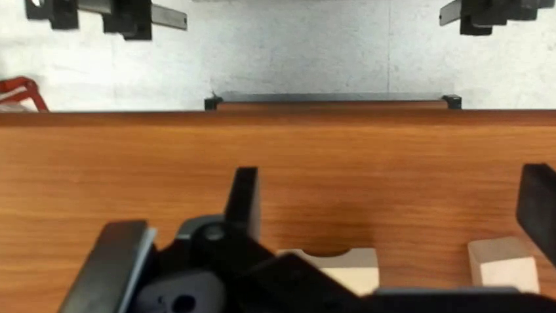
Depth-wise, of the spot at (124, 201) and the cube near (505, 270), the nearer is the cube near (505, 270).
The picture puts the spot at (446, 67) at a depth of 1.03 m.
The spot at (317, 135) appears at a camera distance of 0.29 m.
